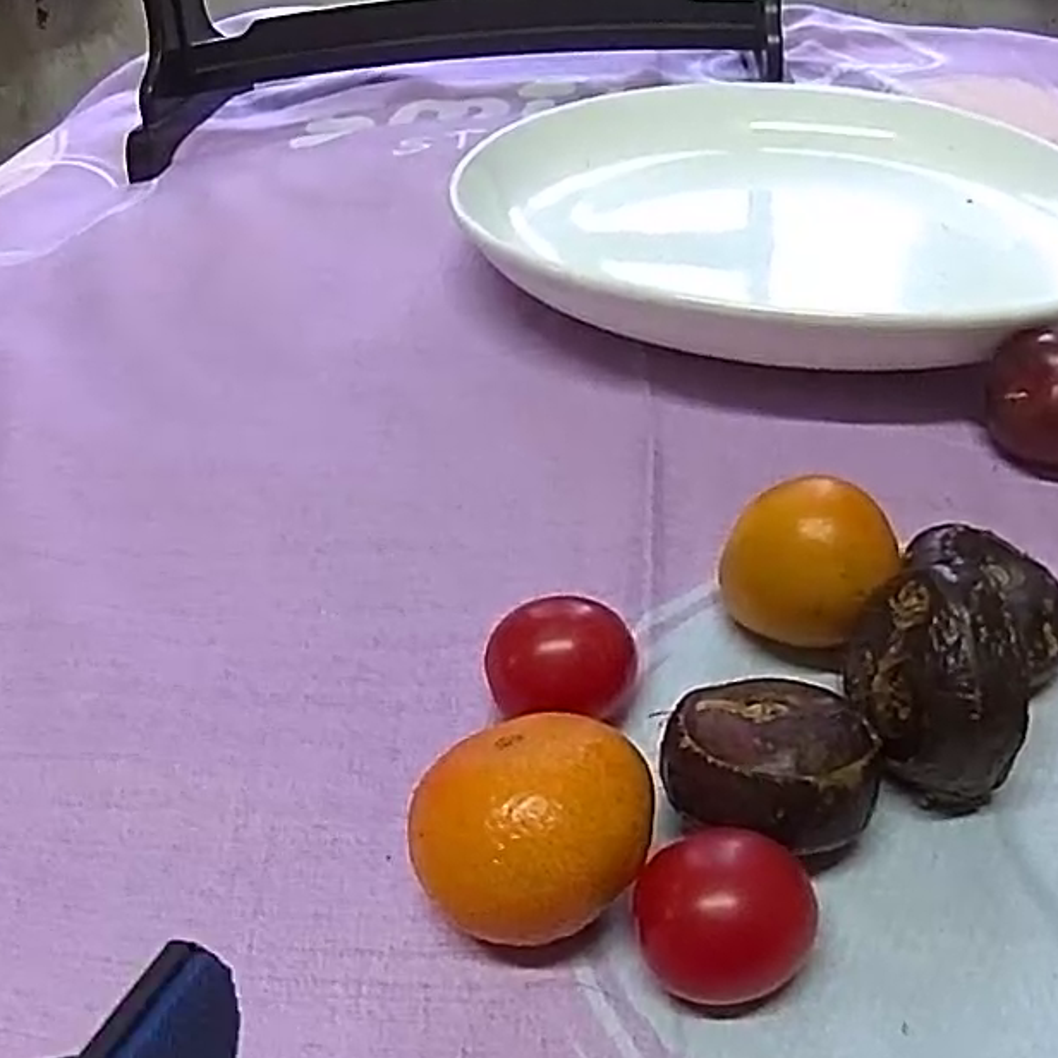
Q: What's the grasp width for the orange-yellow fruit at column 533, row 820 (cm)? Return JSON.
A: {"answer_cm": 4.3}
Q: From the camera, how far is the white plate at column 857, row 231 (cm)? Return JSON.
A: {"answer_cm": 38.2}
